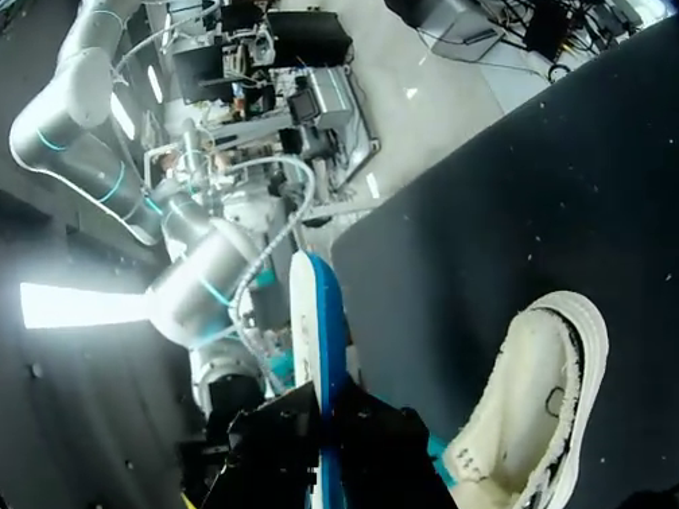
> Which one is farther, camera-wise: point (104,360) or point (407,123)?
point (104,360)
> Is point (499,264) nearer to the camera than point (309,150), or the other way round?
point (499,264)
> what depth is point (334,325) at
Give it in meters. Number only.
0.11
